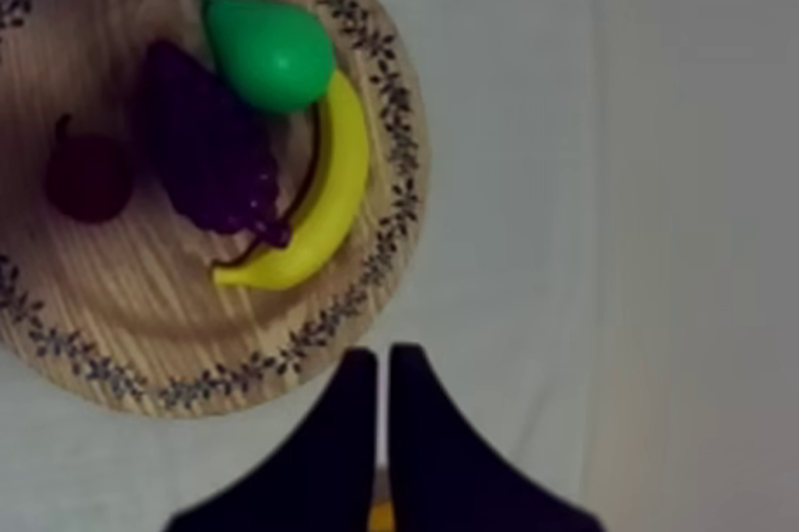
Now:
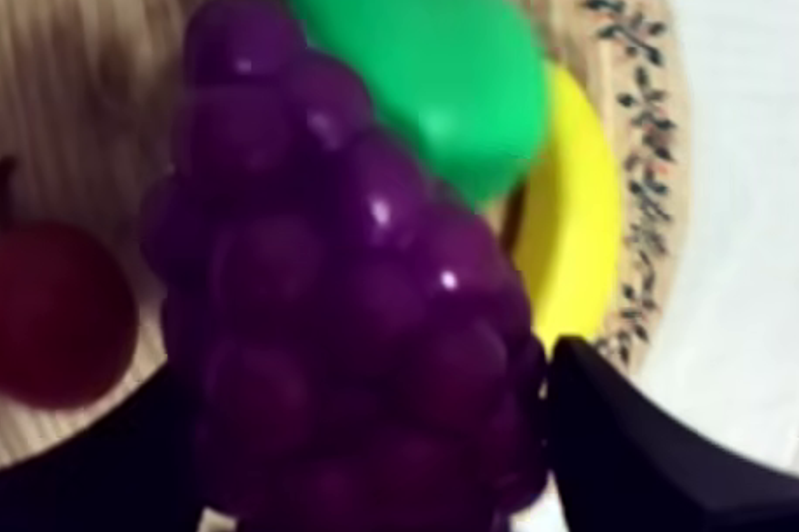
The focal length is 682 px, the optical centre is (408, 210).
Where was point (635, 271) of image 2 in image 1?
[399, 177]
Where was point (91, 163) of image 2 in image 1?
[106, 117]
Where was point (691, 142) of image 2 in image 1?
[426, 103]
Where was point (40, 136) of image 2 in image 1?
[82, 104]
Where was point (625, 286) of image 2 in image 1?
[394, 187]
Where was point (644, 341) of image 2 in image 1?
[411, 220]
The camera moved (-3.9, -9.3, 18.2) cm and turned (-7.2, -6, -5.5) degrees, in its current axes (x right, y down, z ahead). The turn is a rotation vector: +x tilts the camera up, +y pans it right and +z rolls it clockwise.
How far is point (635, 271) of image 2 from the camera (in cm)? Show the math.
Match in image 1: (399, 177)
Lens distortion: too large to triangulate
Depth by eye ~ 22.6 cm
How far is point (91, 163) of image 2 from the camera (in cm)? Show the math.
Match in image 1: (106, 117)
Lens distortion: too large to triangulate
Depth by eye ~ 15.5 cm
